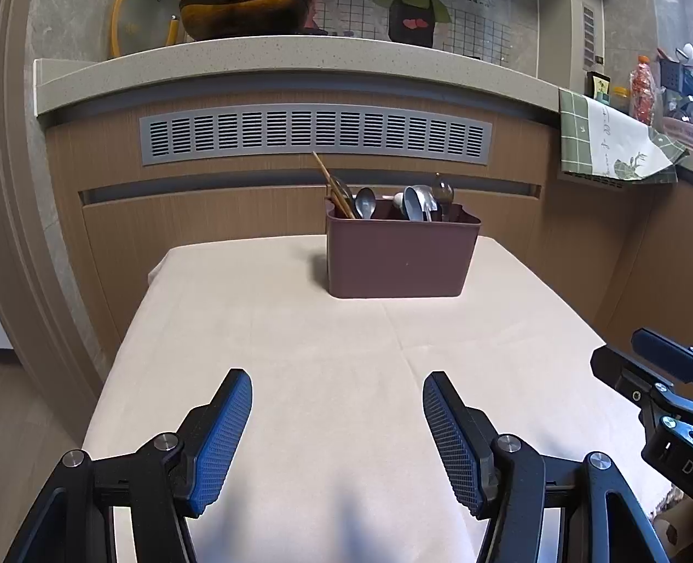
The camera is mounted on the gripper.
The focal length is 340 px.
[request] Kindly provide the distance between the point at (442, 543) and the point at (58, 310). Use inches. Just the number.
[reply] 25.4
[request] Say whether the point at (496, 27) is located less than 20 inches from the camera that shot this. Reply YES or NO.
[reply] NO.
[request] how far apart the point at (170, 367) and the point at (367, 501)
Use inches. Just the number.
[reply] 8.8
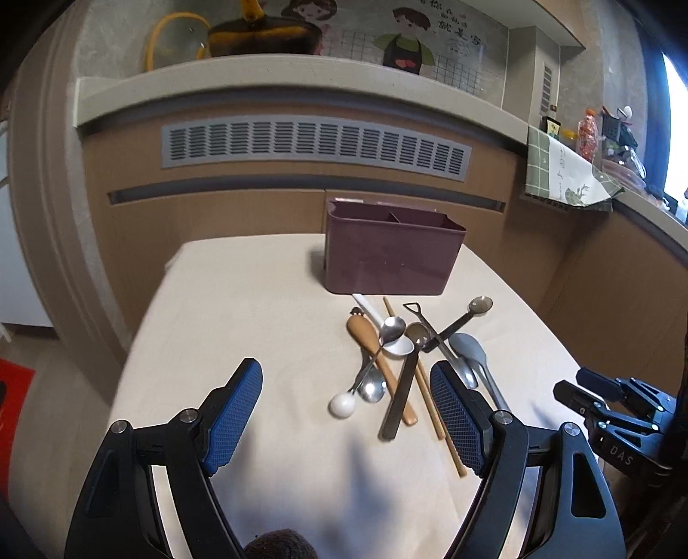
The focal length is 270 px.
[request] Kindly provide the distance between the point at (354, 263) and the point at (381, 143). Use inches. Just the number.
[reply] 10.0
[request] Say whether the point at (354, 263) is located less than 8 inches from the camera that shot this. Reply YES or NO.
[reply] NO.
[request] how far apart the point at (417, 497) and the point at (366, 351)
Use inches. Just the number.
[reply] 6.3
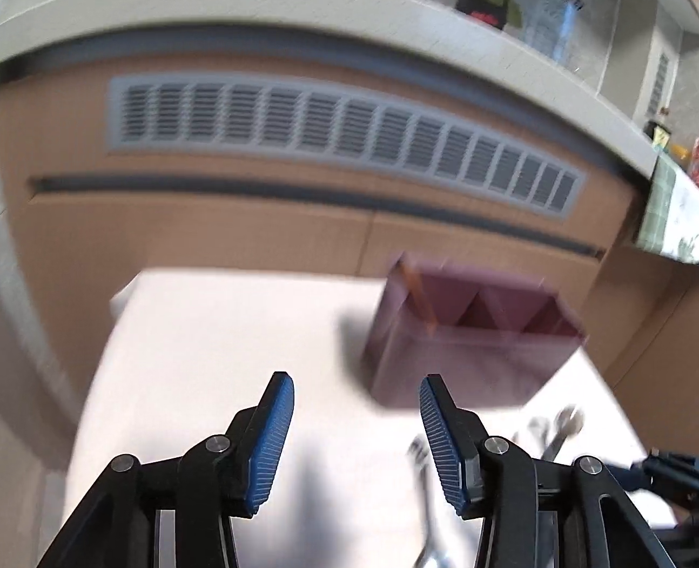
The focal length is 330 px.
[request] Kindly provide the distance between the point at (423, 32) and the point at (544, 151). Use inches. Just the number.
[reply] 8.7
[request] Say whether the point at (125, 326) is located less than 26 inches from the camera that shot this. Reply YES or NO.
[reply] YES.
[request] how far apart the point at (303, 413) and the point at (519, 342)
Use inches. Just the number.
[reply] 7.1
